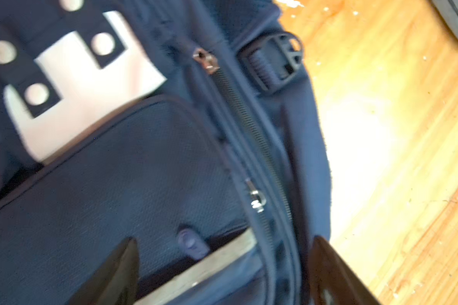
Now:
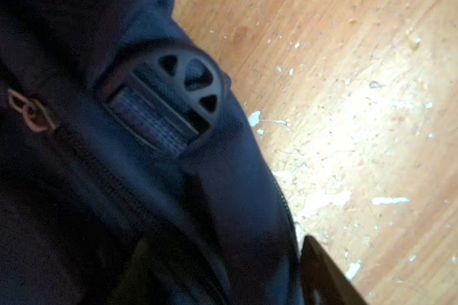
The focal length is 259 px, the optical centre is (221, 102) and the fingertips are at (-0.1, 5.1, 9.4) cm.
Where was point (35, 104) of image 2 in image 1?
[210, 56]
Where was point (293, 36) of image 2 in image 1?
[316, 59]
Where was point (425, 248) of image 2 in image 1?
[391, 195]
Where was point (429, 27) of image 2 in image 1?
[386, 62]
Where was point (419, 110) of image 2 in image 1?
[383, 106]
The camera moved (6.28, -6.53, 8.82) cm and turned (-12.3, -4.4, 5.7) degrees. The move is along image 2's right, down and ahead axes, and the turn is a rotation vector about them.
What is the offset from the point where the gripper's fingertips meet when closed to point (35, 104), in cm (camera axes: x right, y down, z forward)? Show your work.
Same point in image 1: (210, 56)
Lens distortion: small
Without the rotation = (210, 56) rotated by (12.3, 4.4, -5.7) degrees = (222, -4)
Shift in x = 222 - 35 = 187 px
Pixels from centre = 222 - 221 = 1 px
Depth = (focal length * move right - pixels from centre * move ahead) / shift = (259 * 6.28 - 1 * 8.82) / 187 = (1626.52 - 8.82) / 187 = 1617.7 / 187 = 8.7 cm
Right of the camera = (x - centre x) * depth / focal length = (35 - 221) * 8.7 / 259 = -6.2 cm
Down from the camera = (y - centre y) * depth / focal length = (104 - 102) * 8.7 / 259 = 0.1 cm
From the fingertips = (right, down, depth) - fingertips = (-6.2, 0.1, 8.7) - (-0.1, 5.1, 9.4) = (-6.1, -5.0, -0.7) cm
Between the fingers? no
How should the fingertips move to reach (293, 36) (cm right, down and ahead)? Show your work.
Same point in image 1: (316, 59)
Lens distortion: small
Without the rotation = (316, 59) rotated by (12.3, 4.4, -5.7) degrees = (338, -15)
Shift in y = -15 - 36 = -51 px
Pixels from centre = -15 - 102 = -117 px
Depth = (focal length * move down - pixels from centre * move ahead) / shift = (259 * (-6.53) - (-117) * 8.82) / (-51) = (-1691.27 - (-1031.94)) / (-51) = -659.33 / (-51) = 12.9 cm
Right of the camera ≈ 3.6 cm
Down from the camera ≈ -3.1 cm
From the fingertips = (right, down, depth) - fingertips = (3.6, -3.1, 12.9) - (-0.1, 5.1, 9.4) = (3.7, -8.2, 3.5) cm
Between the fingers? no
